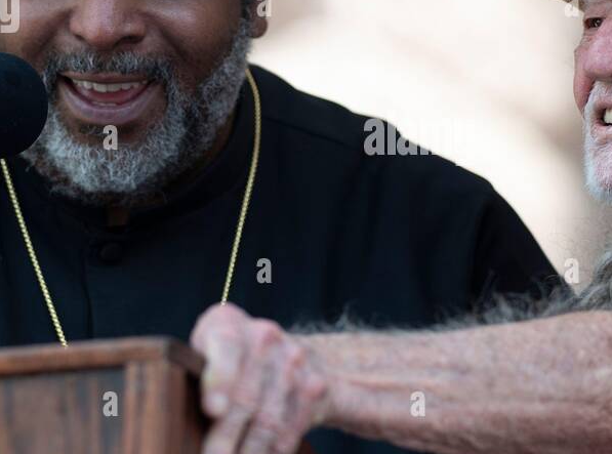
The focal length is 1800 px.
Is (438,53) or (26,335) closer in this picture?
(26,335)

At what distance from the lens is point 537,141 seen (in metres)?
6.06

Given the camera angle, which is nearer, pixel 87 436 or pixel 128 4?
pixel 87 436

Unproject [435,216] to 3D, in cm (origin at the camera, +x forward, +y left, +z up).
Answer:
(384, -28, 2)

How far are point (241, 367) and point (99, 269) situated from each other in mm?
1818

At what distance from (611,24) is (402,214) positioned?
0.82 metres

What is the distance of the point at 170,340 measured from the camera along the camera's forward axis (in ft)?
5.95

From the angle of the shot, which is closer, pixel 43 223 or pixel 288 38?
pixel 43 223

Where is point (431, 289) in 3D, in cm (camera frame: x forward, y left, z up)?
(375, -26, -13)

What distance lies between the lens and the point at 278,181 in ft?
12.7

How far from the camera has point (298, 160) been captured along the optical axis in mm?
3924

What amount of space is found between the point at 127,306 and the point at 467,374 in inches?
62.6

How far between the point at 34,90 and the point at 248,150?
129cm

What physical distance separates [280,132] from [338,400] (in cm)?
194

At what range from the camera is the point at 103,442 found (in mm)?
1846

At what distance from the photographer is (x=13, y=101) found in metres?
2.56

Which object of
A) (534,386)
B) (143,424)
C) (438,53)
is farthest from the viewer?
(438,53)

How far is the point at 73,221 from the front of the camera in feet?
12.3

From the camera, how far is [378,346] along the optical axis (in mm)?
2143

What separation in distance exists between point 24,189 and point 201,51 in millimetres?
497

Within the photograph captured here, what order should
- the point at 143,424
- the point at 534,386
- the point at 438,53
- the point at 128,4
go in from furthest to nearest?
the point at 438,53, the point at 128,4, the point at 534,386, the point at 143,424

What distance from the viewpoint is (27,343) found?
3606mm

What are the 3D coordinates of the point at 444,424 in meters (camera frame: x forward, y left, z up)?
(2.17, -0.17, -0.24)
